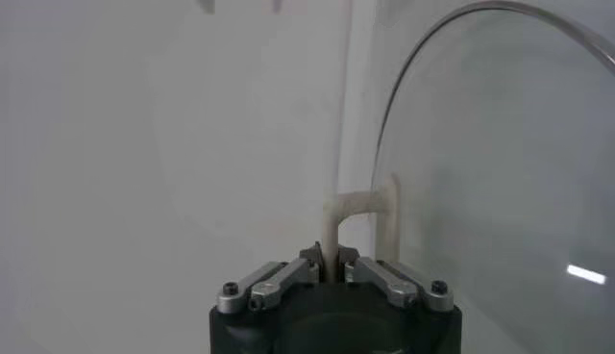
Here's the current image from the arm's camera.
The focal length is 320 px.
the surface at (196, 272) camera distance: 55.6 cm.
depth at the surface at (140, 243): 53.0 cm.
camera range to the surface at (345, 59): 55.8 cm.
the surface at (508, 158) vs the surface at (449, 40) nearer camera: The surface at (508, 158).
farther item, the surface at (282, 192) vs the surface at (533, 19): The surface at (282, 192).
